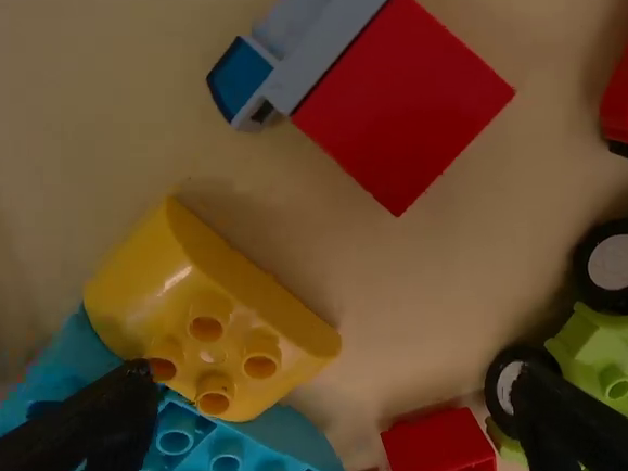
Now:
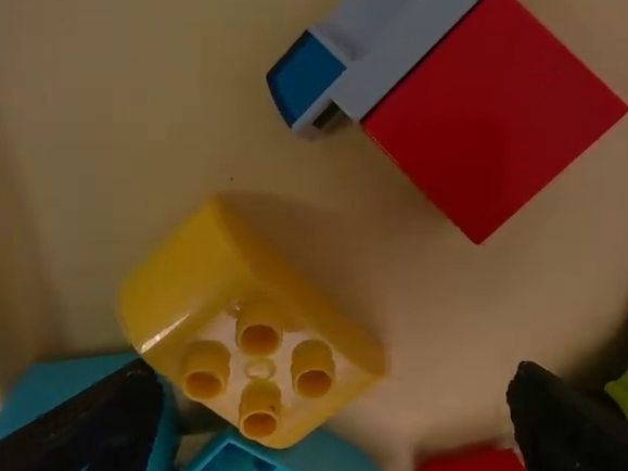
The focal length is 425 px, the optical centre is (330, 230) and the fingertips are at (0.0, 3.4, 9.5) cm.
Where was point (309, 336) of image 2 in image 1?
[253, 325]
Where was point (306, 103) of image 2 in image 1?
[241, 102]
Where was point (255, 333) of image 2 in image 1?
[203, 323]
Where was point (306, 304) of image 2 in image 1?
[251, 295]
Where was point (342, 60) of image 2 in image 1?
[270, 61]
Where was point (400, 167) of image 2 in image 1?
[328, 153]
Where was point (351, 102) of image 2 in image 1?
[281, 98]
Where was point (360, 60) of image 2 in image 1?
[285, 60]
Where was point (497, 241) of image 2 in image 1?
[426, 216]
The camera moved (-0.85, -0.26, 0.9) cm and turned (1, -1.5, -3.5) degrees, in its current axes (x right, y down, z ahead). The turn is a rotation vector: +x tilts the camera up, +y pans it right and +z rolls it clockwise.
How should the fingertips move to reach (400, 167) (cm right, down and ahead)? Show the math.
Match in image 1: (328, 153)
Lens distortion: small
Without the rotation = (328, 153) rotated by (-1, 1.5, 3.5) degrees = (344, 161)
Disparity in x = 344 − 400 = -56 px
Pixels from centre = 344 − 330 = 14 px
Depth = (focal length × move right − pixels from centre × move ahead) / disparity = (425 × (-0.85) − 14 × 0.9) / (-56) = (-361.25 − 12.6) / (-56) = -373.85 / (-56) = 6.7 cm
Right of the camera = (x − centre x) × depth / focal length = (400 − 330) × 6.7 / 425 = 1.1 cm
Down from the camera = (y − centre y) × depth / focal length = (167 − 230) × 6.7 / 425 = -1.0 cm
From the fingertips = (right, down, depth) − fingertips = (1.1, -1.0, 6.7) − (0.0, 3.4, 9.5) = (1.1, -4.4, -2.8) cm
Is that point where the fingertips would close? no
